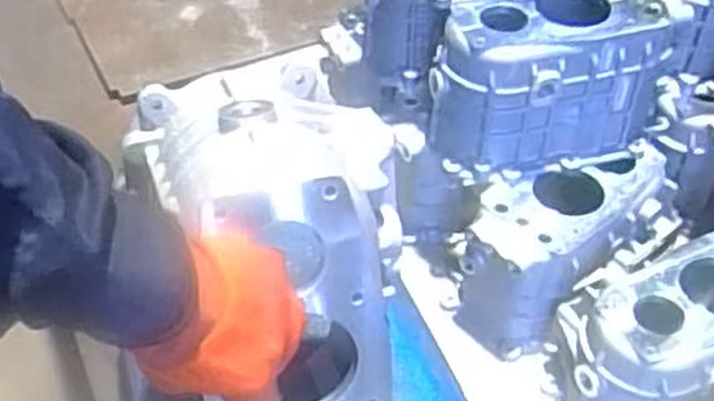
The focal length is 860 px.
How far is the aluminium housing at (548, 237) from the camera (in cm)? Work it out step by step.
Endpoints: (647, 144), (473, 338)
Real size ≈ 30.5 cm
Size in pixels = sqrt((647 - 473)^2 + (338 - 144)^2) = 261 px
Depth = focal length * real size / size in pixels = 860 * 30.5 / 261 = 100.5 cm
